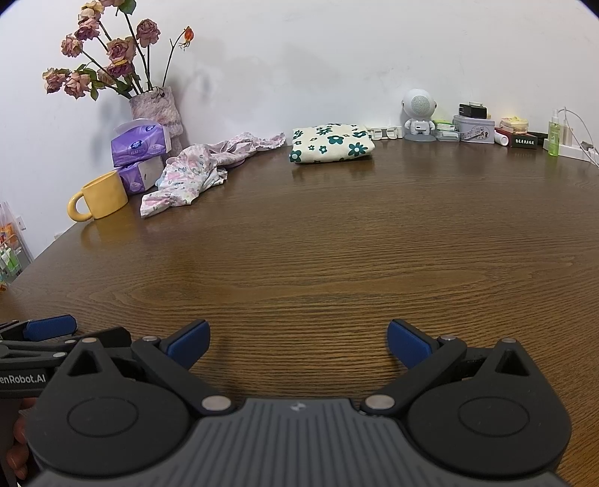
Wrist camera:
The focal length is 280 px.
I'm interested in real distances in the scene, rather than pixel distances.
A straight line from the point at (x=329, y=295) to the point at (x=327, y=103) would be 0.608 m long.
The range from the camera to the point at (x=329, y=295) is 0.201 m.
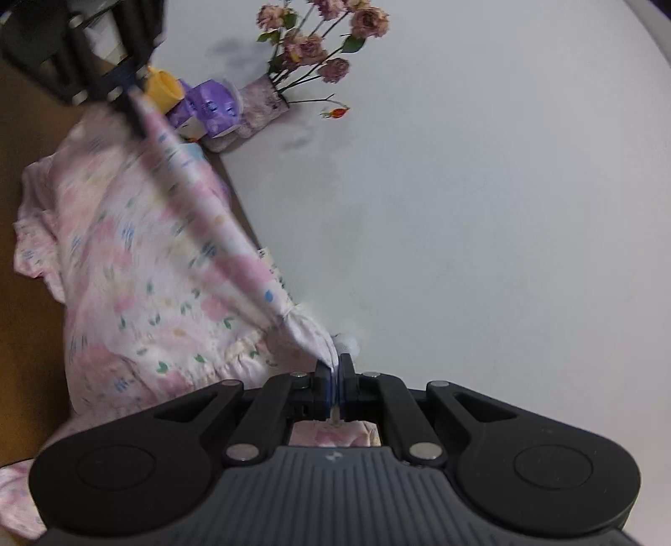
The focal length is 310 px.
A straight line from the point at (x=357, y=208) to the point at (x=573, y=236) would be 0.611 m long.
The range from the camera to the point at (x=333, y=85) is 0.740 m.
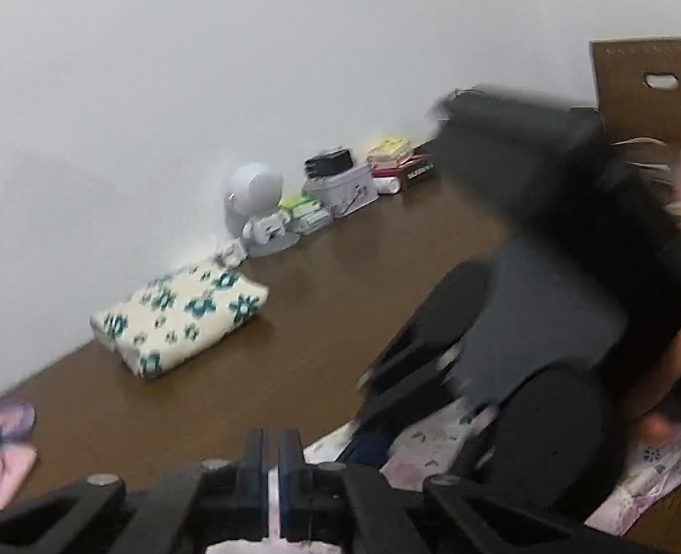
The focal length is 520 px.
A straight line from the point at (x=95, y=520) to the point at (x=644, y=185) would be 0.143 m long.
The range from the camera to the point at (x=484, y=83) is 1.177 m.
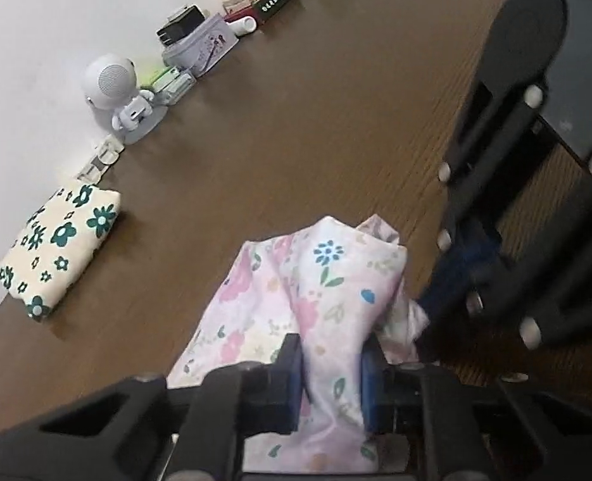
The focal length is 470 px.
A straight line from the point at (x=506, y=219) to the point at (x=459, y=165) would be 0.064 m long.
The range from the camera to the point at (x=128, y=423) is 0.077 m.
